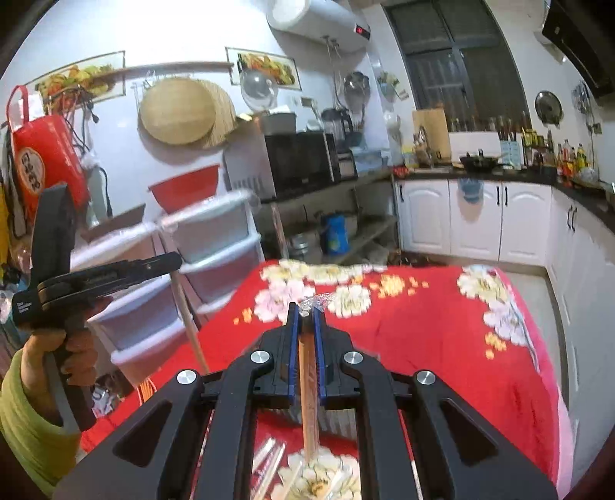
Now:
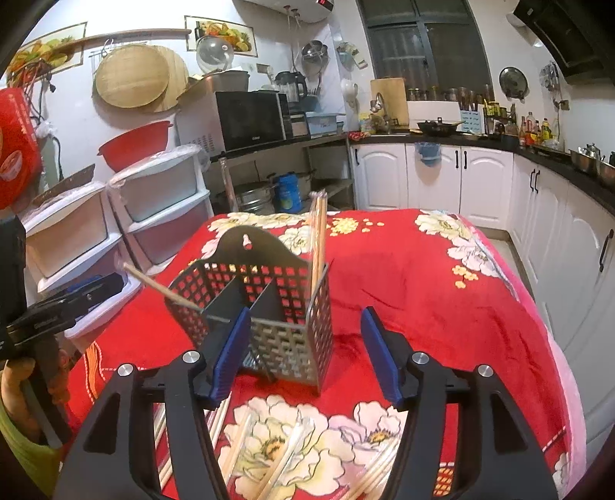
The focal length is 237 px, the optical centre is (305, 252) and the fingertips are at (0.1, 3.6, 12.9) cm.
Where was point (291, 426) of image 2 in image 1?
[334, 471]
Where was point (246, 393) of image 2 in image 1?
[298, 443]
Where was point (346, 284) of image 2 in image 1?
[390, 350]
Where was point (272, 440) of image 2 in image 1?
[317, 481]
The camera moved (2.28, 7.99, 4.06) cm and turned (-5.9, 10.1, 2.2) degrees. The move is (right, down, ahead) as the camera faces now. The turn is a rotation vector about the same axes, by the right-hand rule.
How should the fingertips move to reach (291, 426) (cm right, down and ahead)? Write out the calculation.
In image 1: (334, 471)
Lens distortion: too large to triangulate
Depth by eye ~ 19.3 cm
Right of the camera ~ -1.4 cm
Down from the camera ~ 17.6 cm
From the fingertips = (right, down, depth) - fingertips = (-1.4, 17.6, 19.3) - (0.1, 3.6, 12.9) = (-1.5, 14.0, 6.4) cm
Is that point where the fingertips would close? no
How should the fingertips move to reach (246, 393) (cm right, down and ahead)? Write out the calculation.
In image 1: (298, 443)
Lens distortion: too large to triangulate
Depth by eye ~ 23.1 cm
Right of the camera ~ -6.8 cm
Down from the camera ~ 16.2 cm
From the fingertips = (right, down, depth) - fingertips = (-6.8, 16.2, 23.1) - (0.1, 3.6, 12.9) = (-6.9, 12.6, 10.2) cm
Is that point where the fingertips would close? no
